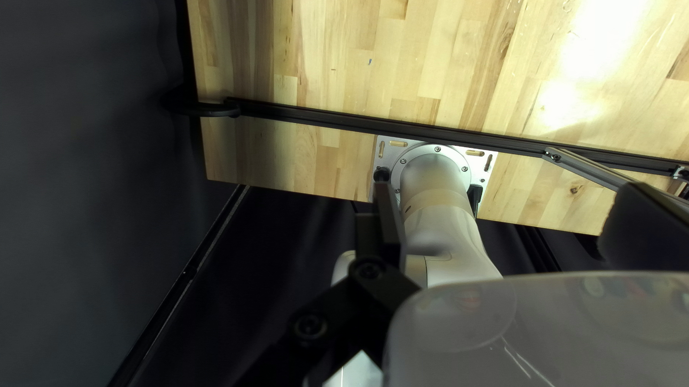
Give the depth of the spot at (165,106) relative to the camera.
Answer:
~56.6 centimeters.
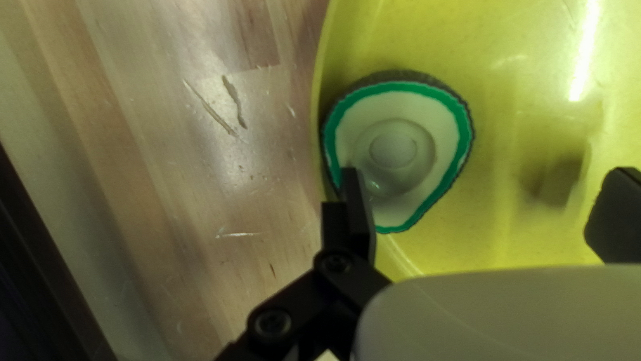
Give the depth of the spot at (158,39) relative to the camera.
Answer:
~15.3 centimeters.
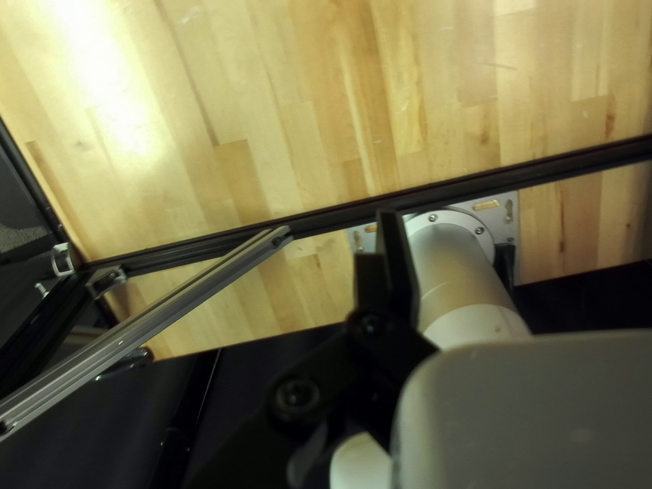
Give the depth of the spot at (589,137) relative to the camera.
Answer:
~47.8 centimeters.
